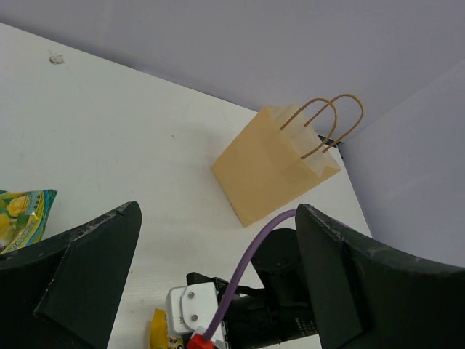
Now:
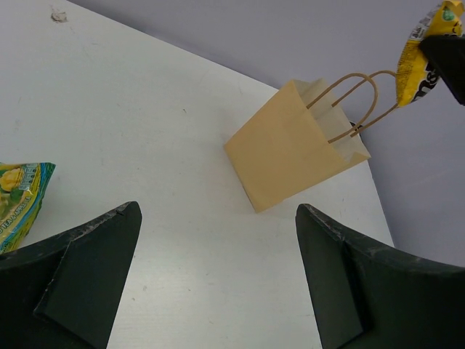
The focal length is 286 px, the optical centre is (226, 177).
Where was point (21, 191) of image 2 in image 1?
[27, 216]
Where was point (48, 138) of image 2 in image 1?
[49, 168]
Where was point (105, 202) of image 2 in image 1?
hidden
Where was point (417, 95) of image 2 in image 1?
moved
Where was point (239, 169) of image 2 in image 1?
[225, 187]
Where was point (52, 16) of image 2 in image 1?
[50, 59]
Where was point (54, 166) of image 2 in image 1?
[55, 192]
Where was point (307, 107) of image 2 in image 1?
[281, 129]
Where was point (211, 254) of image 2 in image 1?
[203, 267]
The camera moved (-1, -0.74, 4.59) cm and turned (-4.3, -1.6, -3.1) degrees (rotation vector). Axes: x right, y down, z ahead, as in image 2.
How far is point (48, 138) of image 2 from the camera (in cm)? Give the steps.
In image 1: (49, 168)
Lens distortion: small
Without the rotation = (49, 168) rotated by (4.3, 1.6, 3.1) degrees = (60, 137)
Parallax in x = 60 - 48 = 12 px
Pixels from centre = 60 - 226 = -166 px
Depth = (focal length * move right - pixels from centre * move ahead) / parallax = (286 * (-1) - (-166) * 4.59) / 12 = (-286 - (-761.94)) / 12 = 475.94 / 12 = 39.7 cm
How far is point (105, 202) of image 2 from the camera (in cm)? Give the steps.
In image 1: hidden, so can't triangulate
Depth by eye: about 41.1 cm
